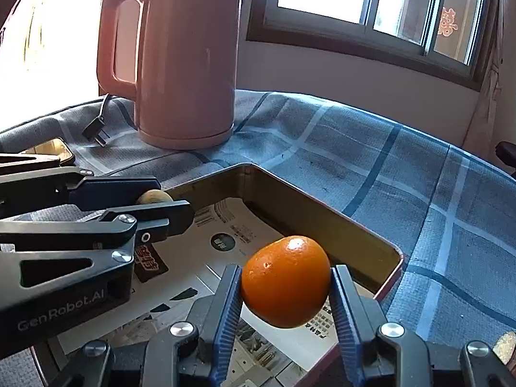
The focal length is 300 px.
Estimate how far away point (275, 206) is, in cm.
24.1
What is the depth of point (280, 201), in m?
0.236
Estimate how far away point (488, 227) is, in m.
0.276
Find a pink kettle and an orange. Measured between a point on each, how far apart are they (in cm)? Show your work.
Pink kettle: pixel (182, 92), depth ≈ 32.5 cm
Orange: pixel (286, 278), depth ≈ 10.2 cm
Difference in the image plane ≈ 19.7 cm
Depth difference = 32.5 - 10.2 = 22.3 cm
Straight-line distance = sqrt(difference in the image plane^2 + depth difference^2) = sqrt(19.7^2 + 22.3^2) = 29.8 cm
